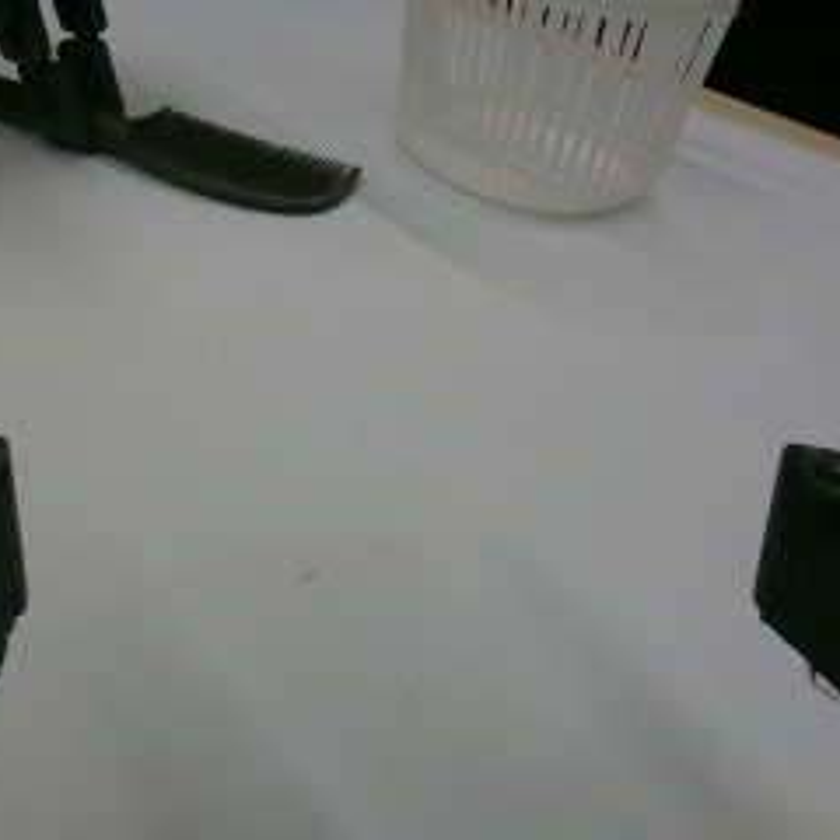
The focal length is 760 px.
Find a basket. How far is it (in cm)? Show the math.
Position in the image: (551, 82)
Opposite edges: (400, 106), (687, 106)
Size in the image = 687 - 400 = 287 px
True size ≈ 12.1 cm
Distance from the camera = focal length * true size / size in the image = 760 * 12.1 / 287 = 32.0 cm
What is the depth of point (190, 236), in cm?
30.2
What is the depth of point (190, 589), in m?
0.183
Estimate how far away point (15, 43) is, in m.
0.321
